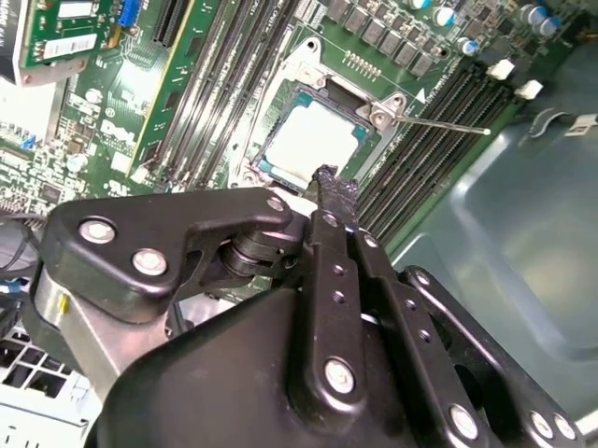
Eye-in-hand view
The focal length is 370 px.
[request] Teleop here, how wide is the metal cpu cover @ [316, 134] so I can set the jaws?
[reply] approx. 0.045 m
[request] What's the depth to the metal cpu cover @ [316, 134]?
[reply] approx. 0.208 m
